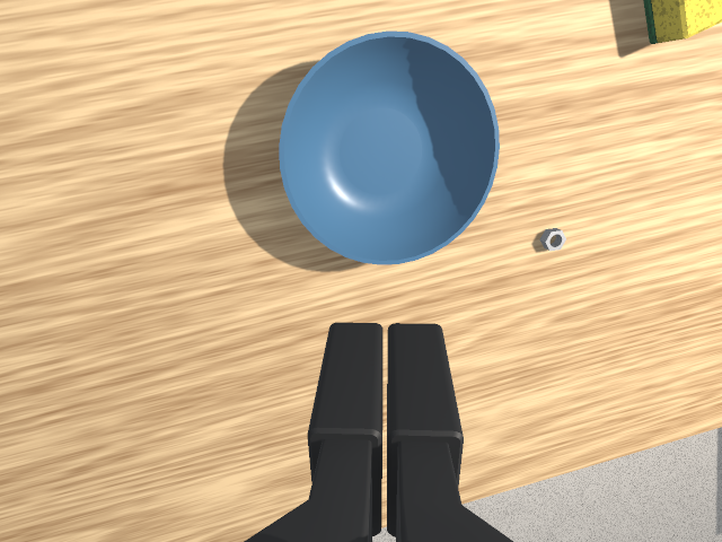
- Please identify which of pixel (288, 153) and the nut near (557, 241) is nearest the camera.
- pixel (288, 153)
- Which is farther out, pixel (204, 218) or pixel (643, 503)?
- pixel (643, 503)
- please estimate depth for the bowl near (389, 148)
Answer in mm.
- 320 mm
